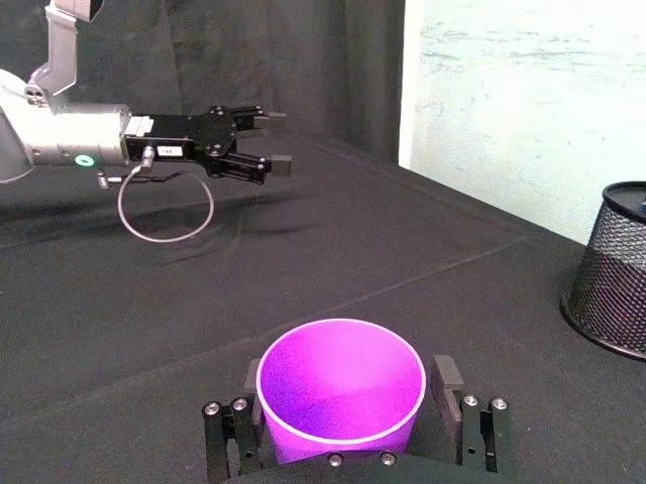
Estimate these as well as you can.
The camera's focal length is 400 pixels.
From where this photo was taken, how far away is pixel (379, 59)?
I'd estimate 92.1 centimetres.

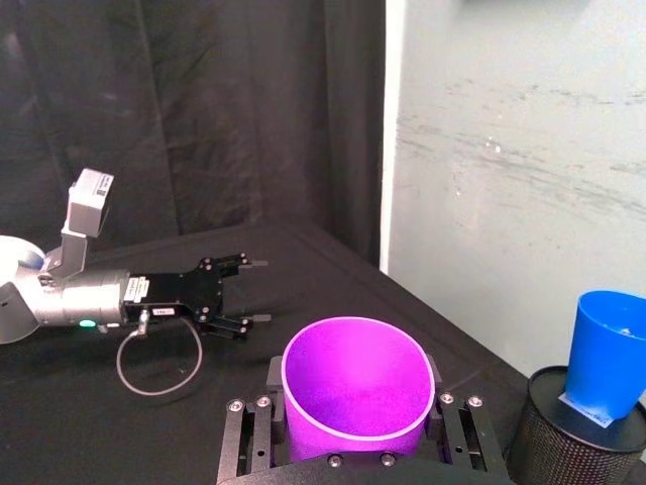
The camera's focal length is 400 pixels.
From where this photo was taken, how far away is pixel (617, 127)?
I'd estimate 55.8 centimetres.

